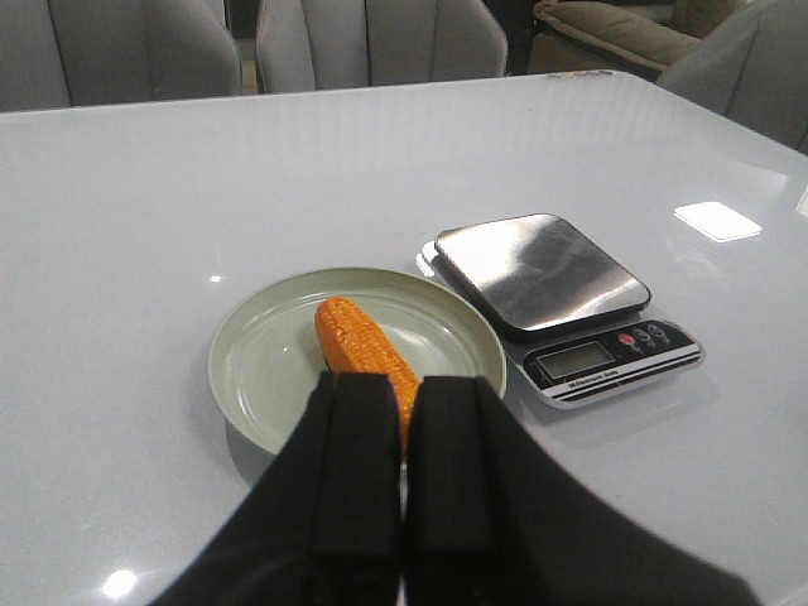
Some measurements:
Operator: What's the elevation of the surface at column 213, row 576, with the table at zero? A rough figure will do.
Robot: 248 millimetres.
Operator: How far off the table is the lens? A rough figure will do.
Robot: 314 millimetres.
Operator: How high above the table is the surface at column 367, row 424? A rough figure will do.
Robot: 240 millimetres.
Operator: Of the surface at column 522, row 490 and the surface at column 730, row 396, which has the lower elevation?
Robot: The surface at column 730, row 396.
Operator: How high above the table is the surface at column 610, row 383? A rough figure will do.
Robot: 23 millimetres.
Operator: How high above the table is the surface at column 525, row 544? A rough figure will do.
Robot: 252 millimetres.
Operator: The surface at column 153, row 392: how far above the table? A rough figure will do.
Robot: 0 millimetres.
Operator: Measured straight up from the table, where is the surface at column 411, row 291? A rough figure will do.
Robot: 22 millimetres.
